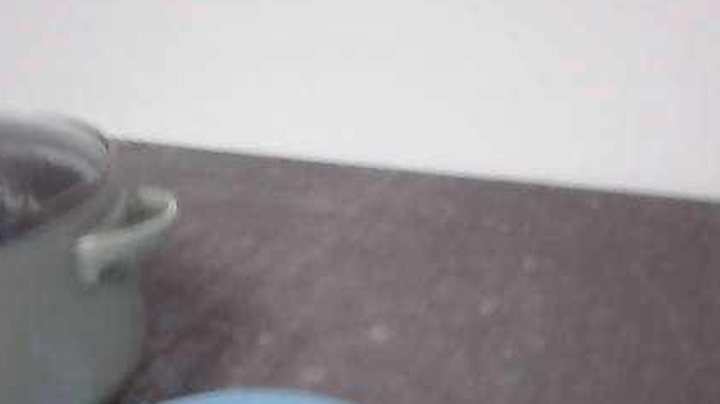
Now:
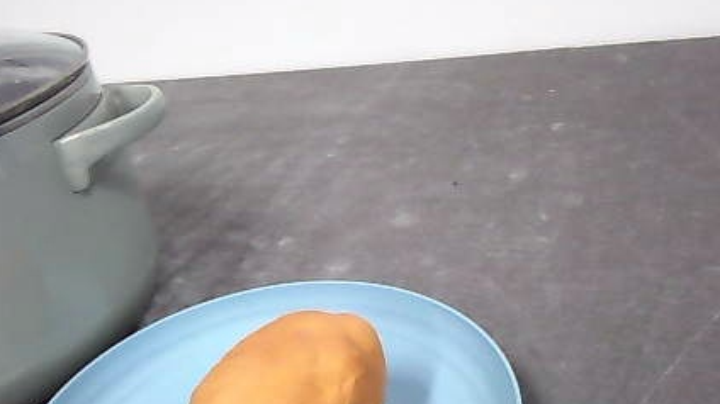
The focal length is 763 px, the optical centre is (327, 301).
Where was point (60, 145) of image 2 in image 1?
[78, 248]
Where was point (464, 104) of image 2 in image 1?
[446, 224]
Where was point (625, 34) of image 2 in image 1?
[600, 180]
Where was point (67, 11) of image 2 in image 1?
[80, 66]
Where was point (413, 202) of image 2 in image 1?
[390, 319]
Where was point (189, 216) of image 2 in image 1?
[175, 296]
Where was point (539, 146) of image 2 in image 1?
[511, 281]
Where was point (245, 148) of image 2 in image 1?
[236, 233]
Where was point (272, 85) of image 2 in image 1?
[268, 171]
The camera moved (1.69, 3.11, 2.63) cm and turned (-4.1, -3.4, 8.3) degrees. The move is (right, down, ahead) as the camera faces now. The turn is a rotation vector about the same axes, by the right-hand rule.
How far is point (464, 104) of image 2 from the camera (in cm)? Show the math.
Match in image 1: (446, 224)
Lens distortion: small
Without the rotation = (446, 224) rotated by (4.1, 3.4, -8.3) degrees = (478, 147)
Disparity in y = 147 − 104 = 43 px
Pixels from centre = 147 − 301 = -154 px
Depth = (focal length × move down − pixels from centre × move ahead) / disparity = (763 × 3.11 − (-154) × 2.63) / 43 = (2372.93 − (-405.02)) / 43 = 2777.95 / 43 = 64.6 cm
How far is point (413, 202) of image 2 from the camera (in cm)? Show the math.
Match in image 1: (390, 319)
Lens distortion: small
Without the rotation = (390, 319) rotated by (4.1, 3.4, -8.3) degrees = (434, 252)
Disparity in y = 252 − 202 = 50 px
Pixels from centre = 252 − 301 = -49 px
Depth = (focal length × move down − pixels from centre × move ahead) / disparity = (763 × 3.11 − (-49) × 2.63) / 50 = (2372.93 − (-128.87)) / 50 = 2501.8 / 50 = 50.0 cm
